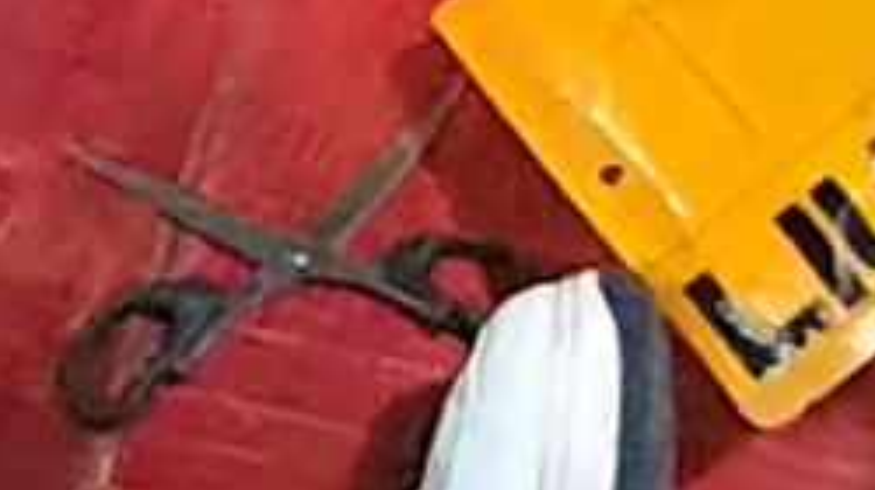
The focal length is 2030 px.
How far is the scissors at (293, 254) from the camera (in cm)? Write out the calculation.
Opposite edges: (54, 395), (532, 269)
Physical size across the view ≈ 14.8 cm
Size in pixels = √((532 − 54)² + (395 − 269)²) = 494 px
Distance = focal length × physical size ÷ size in pixels = 2030 × 14.8 ÷ 494 = 60.8 cm
